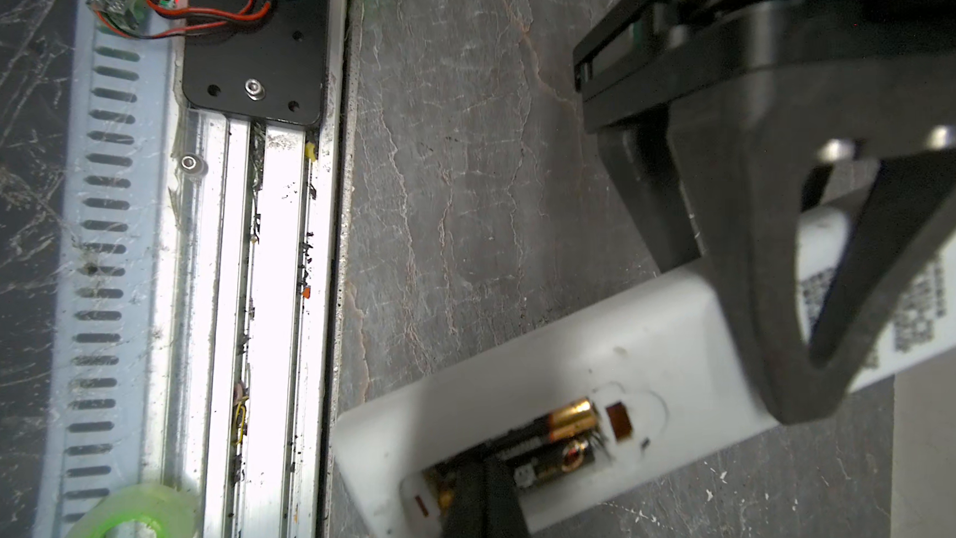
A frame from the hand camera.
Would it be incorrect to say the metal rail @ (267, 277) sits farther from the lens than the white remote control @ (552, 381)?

No.

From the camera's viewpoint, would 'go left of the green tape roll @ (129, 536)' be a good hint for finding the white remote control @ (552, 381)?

No.

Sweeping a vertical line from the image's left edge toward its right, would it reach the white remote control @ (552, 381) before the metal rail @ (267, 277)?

No.

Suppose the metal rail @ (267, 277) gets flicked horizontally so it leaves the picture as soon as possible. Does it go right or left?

Left.

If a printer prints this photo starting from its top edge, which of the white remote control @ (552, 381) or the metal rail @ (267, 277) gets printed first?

The metal rail.

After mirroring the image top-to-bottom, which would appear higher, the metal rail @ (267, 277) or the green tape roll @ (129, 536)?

The green tape roll.

